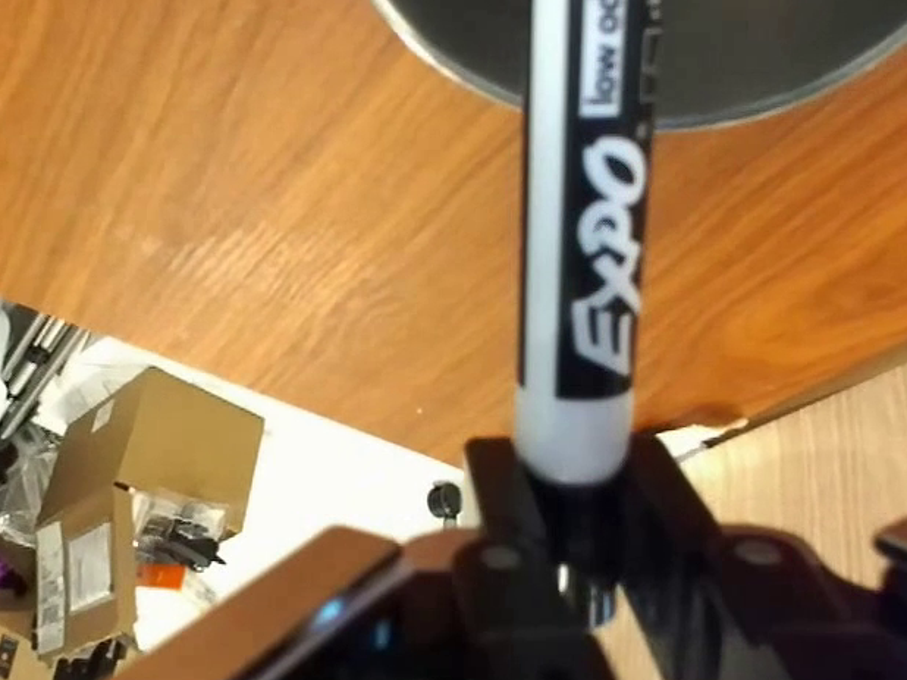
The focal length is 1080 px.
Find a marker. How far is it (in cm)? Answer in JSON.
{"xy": [586, 409], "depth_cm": 14.9}
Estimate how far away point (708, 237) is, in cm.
32.5
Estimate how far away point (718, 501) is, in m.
0.412
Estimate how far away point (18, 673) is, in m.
2.581
